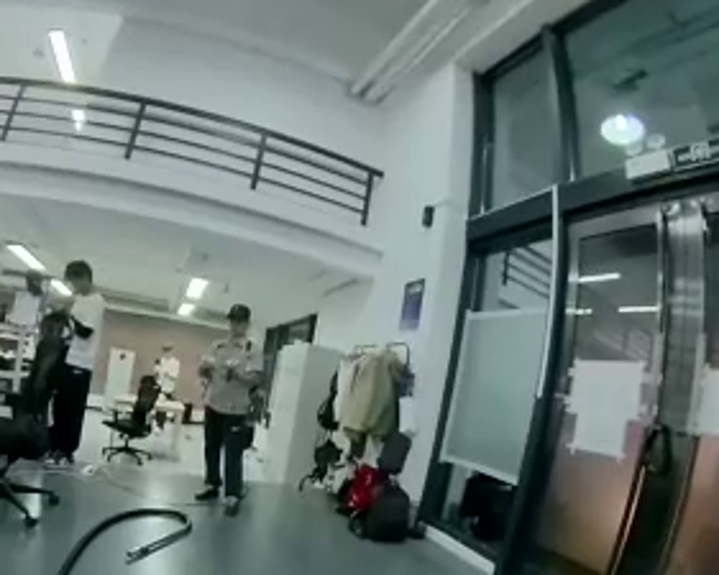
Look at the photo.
What depth would a depth sensor at the camera report for point x=451, y=438 (centimeters)?
around 318 cm
Is point x=551, y=550 further back in the scene than the railing near x=67, y=100?
no
